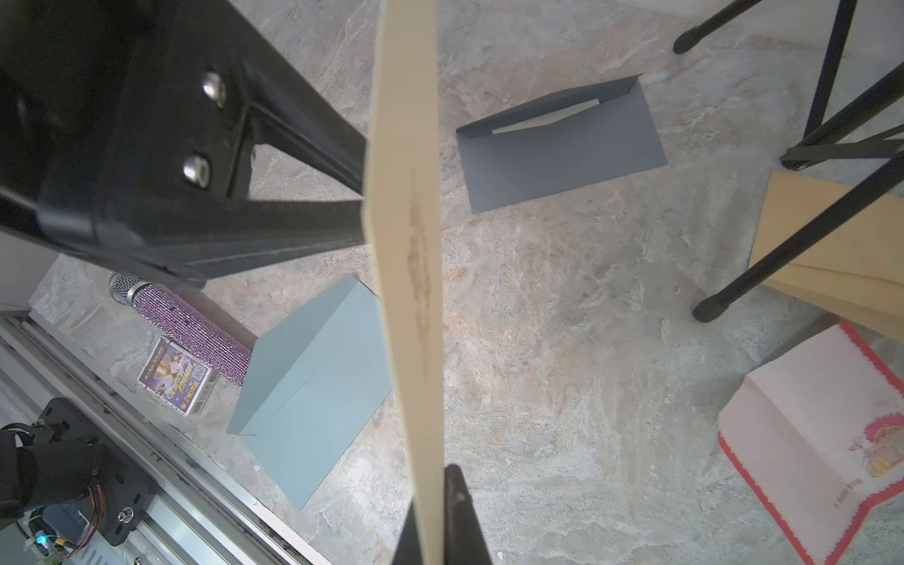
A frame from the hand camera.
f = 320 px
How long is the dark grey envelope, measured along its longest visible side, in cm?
around 22.7 centimeters
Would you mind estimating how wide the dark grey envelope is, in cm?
around 11.3 centimeters
